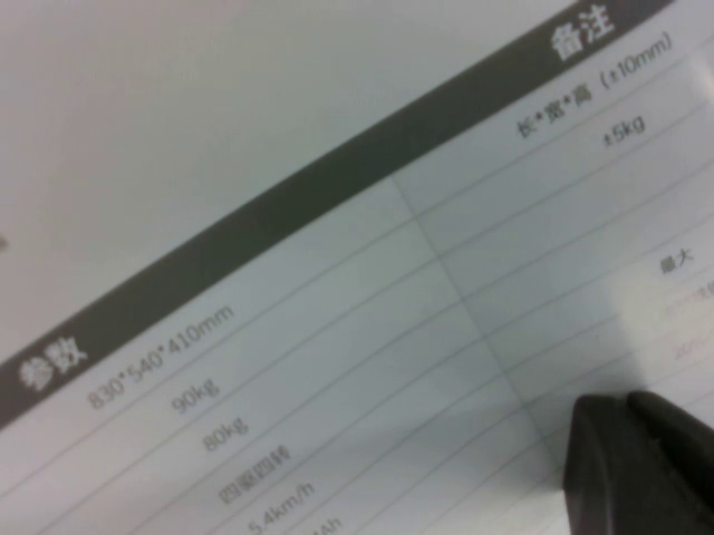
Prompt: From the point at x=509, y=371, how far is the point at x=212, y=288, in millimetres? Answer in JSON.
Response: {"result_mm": 51}

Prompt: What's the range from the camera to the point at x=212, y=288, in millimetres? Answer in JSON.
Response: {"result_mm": 105}

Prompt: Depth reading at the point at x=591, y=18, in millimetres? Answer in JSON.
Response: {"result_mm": 107}

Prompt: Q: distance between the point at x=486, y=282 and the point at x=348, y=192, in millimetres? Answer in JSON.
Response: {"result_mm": 27}

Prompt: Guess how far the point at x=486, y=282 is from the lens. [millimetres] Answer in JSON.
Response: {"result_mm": 111}

